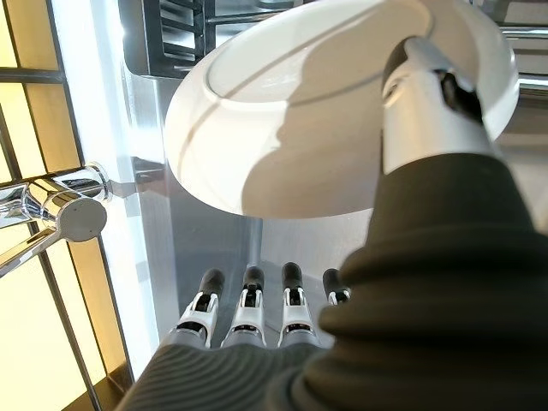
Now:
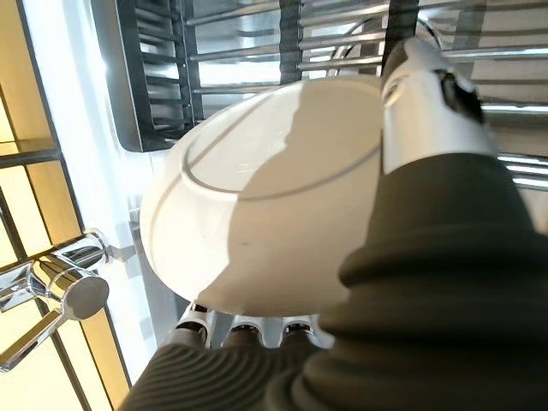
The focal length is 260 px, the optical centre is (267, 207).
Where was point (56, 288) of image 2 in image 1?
[51, 204]
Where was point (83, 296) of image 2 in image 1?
[79, 219]
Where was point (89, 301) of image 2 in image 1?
[84, 224]
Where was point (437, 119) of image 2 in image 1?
on the gripper
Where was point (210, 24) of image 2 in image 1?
out of view
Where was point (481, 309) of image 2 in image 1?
on the gripper
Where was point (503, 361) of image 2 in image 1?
on the gripper
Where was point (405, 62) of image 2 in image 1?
on the gripper
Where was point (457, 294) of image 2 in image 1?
on the gripper
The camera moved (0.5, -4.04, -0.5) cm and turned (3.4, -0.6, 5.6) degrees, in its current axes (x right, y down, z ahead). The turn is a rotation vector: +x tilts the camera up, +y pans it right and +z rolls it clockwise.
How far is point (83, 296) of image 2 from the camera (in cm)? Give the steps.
Match in image 1: (79, 219)
Lens distortion: small
Corrected for the turn = (79, 219) rotated by (-3.4, 0.6, -5.6) degrees = (85, 253)
Shift in y = 253 - 296 = -43 px
Pixels from centre = 253 - 207 = 46 px
Depth = (focal length * move down - pixels from centre * move ahead) / shift = (260 * (-4.04) - 46 * (-0.5)) / (-43) = (-1050.4 - (-23)) / (-43) = -1027.4 / (-43) = 23.9 cm
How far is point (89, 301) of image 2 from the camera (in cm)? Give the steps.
Match in image 1: (84, 224)
Lens distortion: small
Corrected for the turn = (84, 224) rotated by (-3.4, 0.6, -5.6) degrees = (90, 257)
Shift in y = 257 - 301 = -44 px
Pixels from centre = 257 - 207 = 50 px
Depth = (focal length * move down - pixels from centre * move ahead) / shift = (260 * (-4.04) - 50 * (-0.5)) / (-44) = (-1050.4 - (-25)) / (-44) = -1025.4 / (-44) = 23.3 cm
